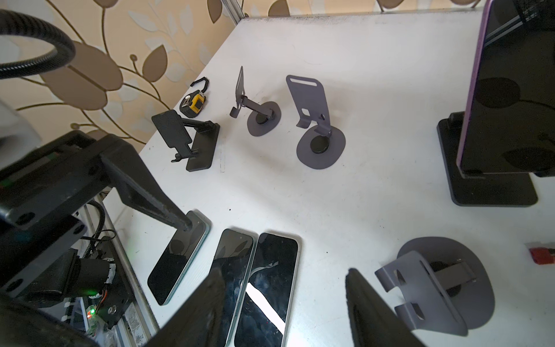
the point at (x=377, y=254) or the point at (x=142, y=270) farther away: the point at (x=142, y=270)
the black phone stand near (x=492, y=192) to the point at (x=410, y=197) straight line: 79 mm
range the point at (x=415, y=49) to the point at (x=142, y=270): 655 mm
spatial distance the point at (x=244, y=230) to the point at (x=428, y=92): 365 mm
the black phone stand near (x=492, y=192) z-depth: 219 mm
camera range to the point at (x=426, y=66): 325 mm
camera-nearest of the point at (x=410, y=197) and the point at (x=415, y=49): the point at (x=410, y=197)
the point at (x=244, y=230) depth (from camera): 336 mm
